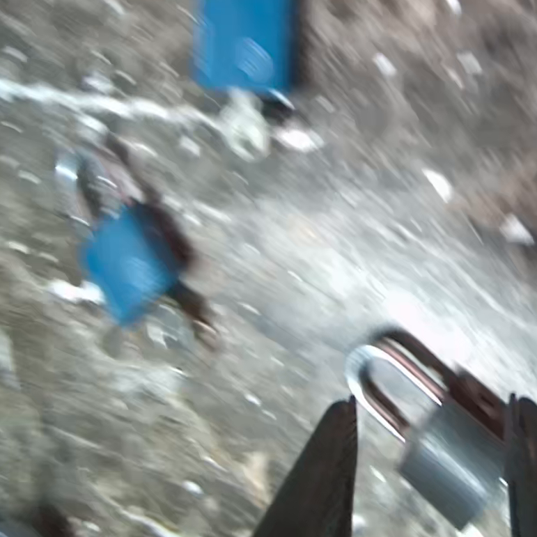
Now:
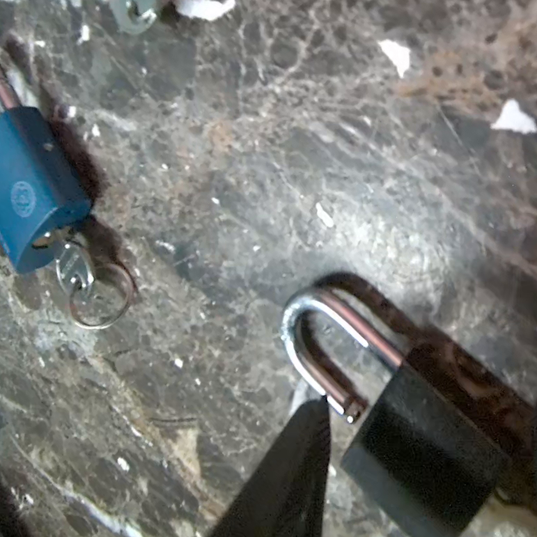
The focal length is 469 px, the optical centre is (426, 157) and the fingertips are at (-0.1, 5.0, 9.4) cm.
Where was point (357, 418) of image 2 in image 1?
[403, 436]
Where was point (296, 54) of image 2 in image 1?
[365, 176]
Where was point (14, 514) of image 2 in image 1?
out of view
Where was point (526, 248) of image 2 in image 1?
[524, 314]
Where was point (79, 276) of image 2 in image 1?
[174, 331]
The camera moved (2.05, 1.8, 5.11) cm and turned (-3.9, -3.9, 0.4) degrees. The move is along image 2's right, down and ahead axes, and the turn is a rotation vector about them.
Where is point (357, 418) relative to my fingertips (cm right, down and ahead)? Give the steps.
Same point in image 1: (403, 436)
Lens distortion: small
With the camera's turn undone = (403, 436) rotated by (3.9, 3.9, -0.4) degrees = (437, 394)
Disparity in x = 437 − 357 = 80 px
Pixels from centre = 437 − 426 = 11 px
Depth = (focal length × move right − pixels from centre × move ahead) ÷ disparity = (469 × 2.05 − 11 × 5.11) ÷ 80 = (961.45 − 56.21) ÷ 80 = 905.24 ÷ 80 = 11.3 cm
Right of the camera ≈ -1.7 cm
Down from the camera ≈ 5.9 cm
From the fingertips = (right, down, depth) − fingertips = (-1.7, 5.9, 11.3) − (-0.1, 5.0, 9.4) = (-1.6, 0.9, 1.9) cm
Would the fingertips close on that exact spot? maybe
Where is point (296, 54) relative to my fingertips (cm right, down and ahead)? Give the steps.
Same point in image 1: (365, 176)
Lens distortion: small
With the camera's turn undone = (365, 176) rotated by (3.9, 3.9, -0.4) degrees = (397, 144)
Disparity in x = 397 − 296 = 101 px
Pixels from centre = 397 − 426 = -29 px
Depth = (focal length × move right − pixels from centre × move ahead) ÷ disparity = (469 × 2.05 − (-29) × 5.11) ÷ 101 = (961.45 − (-148.19)) ÷ 101 = 1109.64 ÷ 101 = 11.0 cm
Right of the camera = (x − centre x) × depth ÷ focal length = (296 − 426) × 11.0 ÷ 469 = -3.0 cm
Down from the camera = (y − centre y) × depth ÷ focal length = (54 − 157) × 11.0 ÷ 469 = -2.4 cm
From the fingertips = (right, down, depth) − fingertips = (-3.0, -2.4, 11.0) − (-0.1, 5.0, 9.4) = (-2.9, -7.4, 1.6) cm
Would the fingertips close on that exact spot? no
